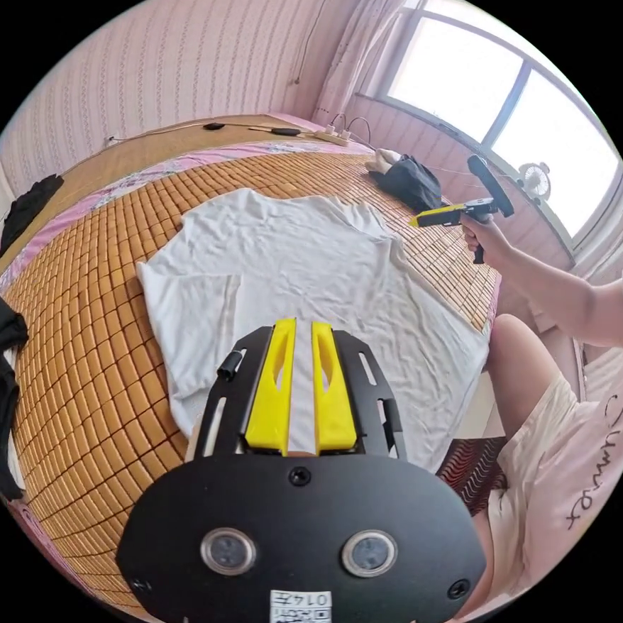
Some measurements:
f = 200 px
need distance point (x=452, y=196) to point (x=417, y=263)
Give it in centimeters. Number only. 136.5
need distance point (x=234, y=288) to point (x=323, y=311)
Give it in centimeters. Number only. 13.8
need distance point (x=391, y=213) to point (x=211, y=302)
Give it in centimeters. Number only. 53.8
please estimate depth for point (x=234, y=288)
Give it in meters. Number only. 0.286
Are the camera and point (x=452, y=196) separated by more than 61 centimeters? Yes.
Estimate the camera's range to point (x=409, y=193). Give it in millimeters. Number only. 576
